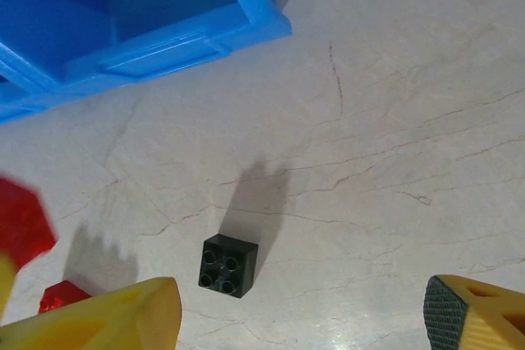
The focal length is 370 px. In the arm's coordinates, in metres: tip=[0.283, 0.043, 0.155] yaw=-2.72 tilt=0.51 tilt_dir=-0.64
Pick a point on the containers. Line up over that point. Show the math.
Containers: at (237, 28)
Spot straight below the gripper: (362, 209)
Gap right in the picture ≈ -0.057 m
Gap up in the picture ≈ 0.100 m
Picture right, in the arm's axes = (cos(yaw), sin(yaw)) = (cos(-2.72), sin(-2.72)) = (-0.912, -0.409)
Picture up, in the arm's axes = (-sin(yaw), cos(yaw)) = (0.409, -0.912)
Move = gap right × picture right + gap up × picture up = -0.057 × (-0.912, -0.409) + 0.100 × (0.409, -0.912) = (0.093, -0.068) m
Goal = tip + move = (0.283, 0.043) + (0.093, -0.068) = (0.376, -0.025) m
Distance to move = √(0.093² + (-0.068)²) = 0.115 m
Lined up already (within 0.02 m)? 0.115 ≥ 0.02, so no
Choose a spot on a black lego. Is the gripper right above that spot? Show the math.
Black lego: at (229, 266)
Spot straight below the gripper: (362, 209)
Gap right in the picture ≈ -0.082 m
Gap up in the picture ≈ -0.037 m
Picture right, in the arm's axes = (cos(yaw), sin(yaw)) = (cos(-2.72), sin(-2.72)) = (-0.912, -0.409)
Picture up, in the arm's axes = (-sin(yaw), cos(yaw)) = (0.409, -0.912)
Move = gap right × picture right + gap up × picture up = -0.082 × (-0.912, -0.409) + (-0.037) × (0.409, -0.912) = (0.060, 0.067) m
Goal = tip + move = (0.283, 0.043) + (0.060, 0.067) = (0.343, 0.110) m
Distance to move = √(0.060² + 0.067²) = 0.090 m
Lined up (within 0.02 m)? 0.090 ≥ 0.02, so no
